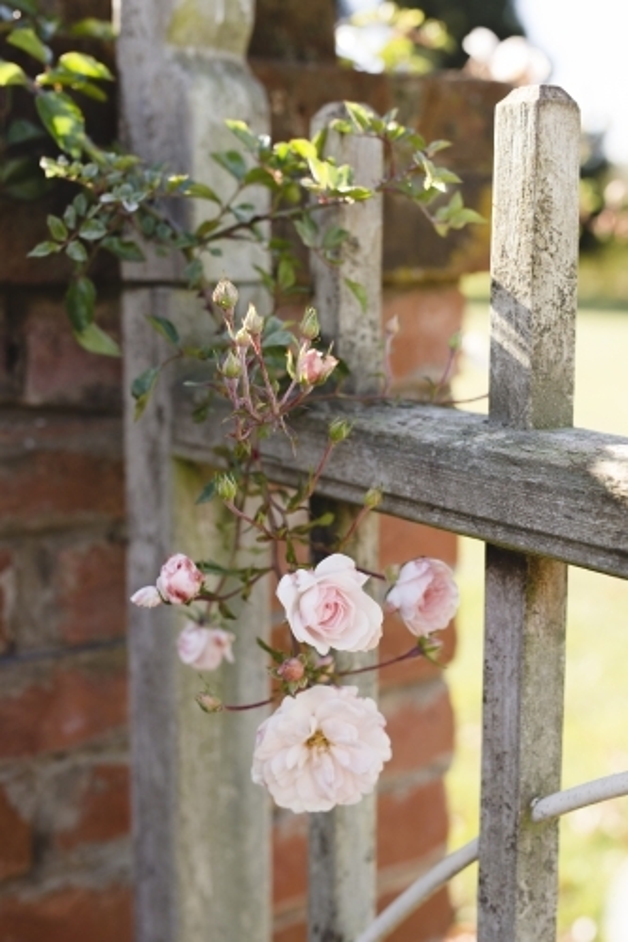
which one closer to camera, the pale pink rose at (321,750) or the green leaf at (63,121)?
The pale pink rose
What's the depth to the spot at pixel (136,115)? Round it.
~103 centimetres
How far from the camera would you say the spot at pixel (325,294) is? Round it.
~93 centimetres
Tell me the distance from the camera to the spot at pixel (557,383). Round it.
~79 centimetres
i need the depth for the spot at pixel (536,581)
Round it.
~78 centimetres
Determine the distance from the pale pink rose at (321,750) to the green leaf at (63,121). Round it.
~38 centimetres
